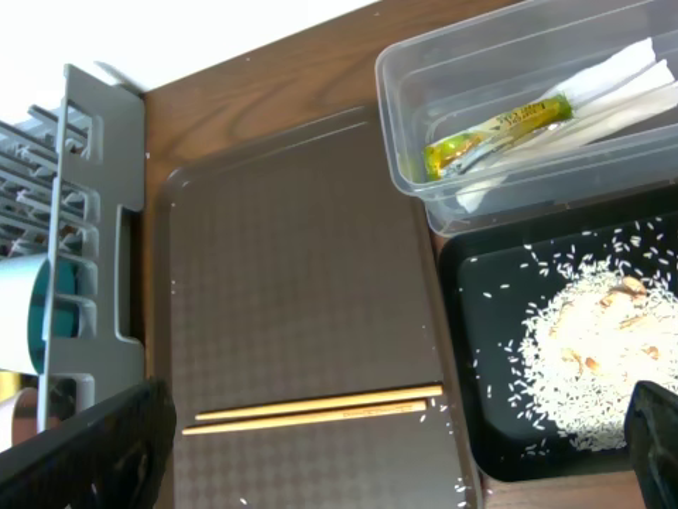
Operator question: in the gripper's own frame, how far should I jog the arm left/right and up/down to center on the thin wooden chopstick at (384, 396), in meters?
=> left: 0.009 m; down: 0.204 m
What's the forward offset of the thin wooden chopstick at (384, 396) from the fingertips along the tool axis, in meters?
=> 0.234 m
